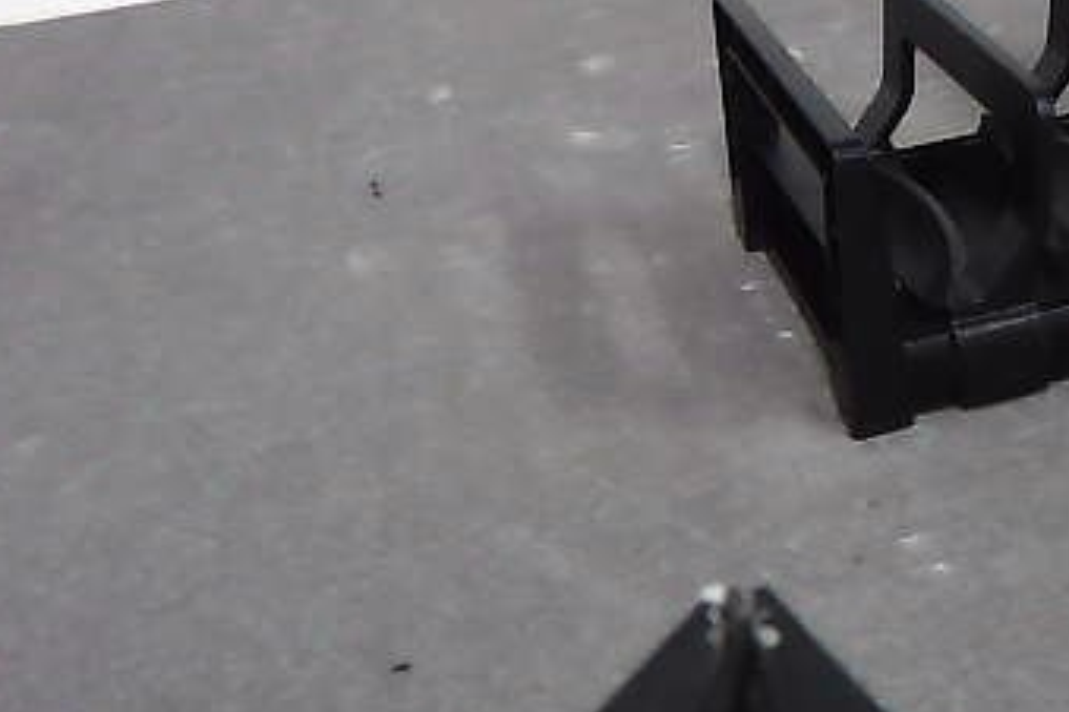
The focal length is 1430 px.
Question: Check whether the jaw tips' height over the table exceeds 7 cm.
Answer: yes

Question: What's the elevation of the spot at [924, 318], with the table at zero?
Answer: about 1.9 cm

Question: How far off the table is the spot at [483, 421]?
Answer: about 0.0 cm

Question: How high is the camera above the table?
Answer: about 21.3 cm

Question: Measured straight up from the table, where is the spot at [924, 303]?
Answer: about 1.9 cm

